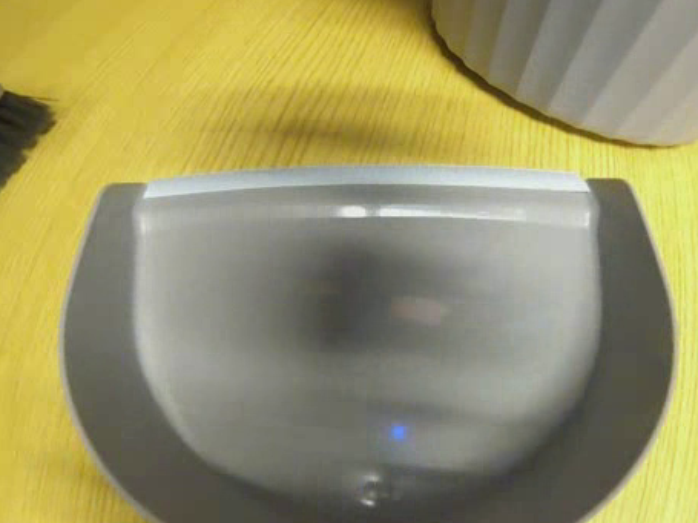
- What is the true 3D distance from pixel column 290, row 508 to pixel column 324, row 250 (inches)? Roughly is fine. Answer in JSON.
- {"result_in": 4}
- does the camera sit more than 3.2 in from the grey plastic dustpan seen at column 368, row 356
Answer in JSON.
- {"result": true}
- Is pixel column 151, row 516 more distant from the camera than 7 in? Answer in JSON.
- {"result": false}
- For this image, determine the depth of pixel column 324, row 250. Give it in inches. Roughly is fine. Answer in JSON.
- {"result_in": 7}
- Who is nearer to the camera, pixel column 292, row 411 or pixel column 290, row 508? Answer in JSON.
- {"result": "pixel column 290, row 508"}
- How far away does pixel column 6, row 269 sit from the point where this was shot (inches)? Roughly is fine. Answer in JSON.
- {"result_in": 8}
